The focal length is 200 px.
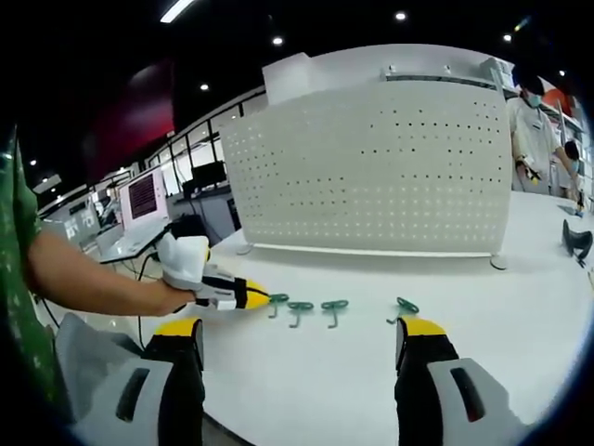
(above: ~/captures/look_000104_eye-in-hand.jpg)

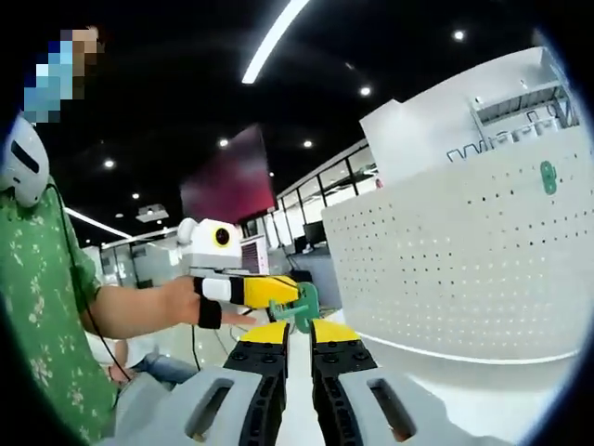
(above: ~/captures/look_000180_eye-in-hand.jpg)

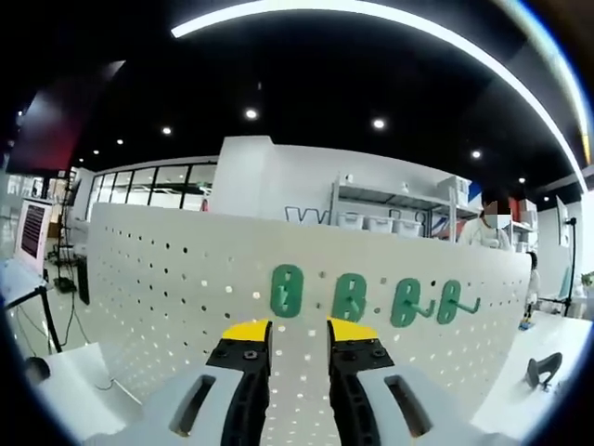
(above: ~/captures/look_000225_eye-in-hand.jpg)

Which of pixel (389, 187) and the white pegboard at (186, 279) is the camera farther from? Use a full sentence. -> Looking at pixel (389, 187) and the white pegboard at (186, 279), the one further back is pixel (389, 187).
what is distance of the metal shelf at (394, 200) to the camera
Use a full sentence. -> Looking through the camera, the metal shelf at (394, 200) is about 88.5 in away.
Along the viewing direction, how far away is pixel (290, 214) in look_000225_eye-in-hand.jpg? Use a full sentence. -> Seen from the camera, pixel (290, 214) in look_000225_eye-in-hand.jpg lies at a depth of 101.6 in.
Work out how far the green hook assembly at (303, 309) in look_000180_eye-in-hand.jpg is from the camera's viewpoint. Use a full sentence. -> Relative to the camera, the green hook assembly at (303, 309) in look_000180_eye-in-hand.jpg sits at a depth of 6.0 in.
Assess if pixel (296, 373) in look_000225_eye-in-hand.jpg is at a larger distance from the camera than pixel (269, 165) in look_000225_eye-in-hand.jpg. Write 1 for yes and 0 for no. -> 0
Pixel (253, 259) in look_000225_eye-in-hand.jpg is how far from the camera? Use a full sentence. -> The z-distance from the camera to pixel (253, 259) in look_000225_eye-in-hand.jpg is 6.2 in.
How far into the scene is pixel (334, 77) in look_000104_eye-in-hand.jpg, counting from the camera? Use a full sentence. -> The estimated depth of pixel (334, 77) in look_000104_eye-in-hand.jpg from the camera is 82.3 in.
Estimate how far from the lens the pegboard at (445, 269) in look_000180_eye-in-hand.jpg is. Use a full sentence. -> The camera is separated from the pegboard at (445, 269) in look_000180_eye-in-hand.jpg by 10.4 in.
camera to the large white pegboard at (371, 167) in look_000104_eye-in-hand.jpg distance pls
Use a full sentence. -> The distance from the camera to the large white pegboard at (371, 167) in look_000104_eye-in-hand.jpg is 14.1 in.
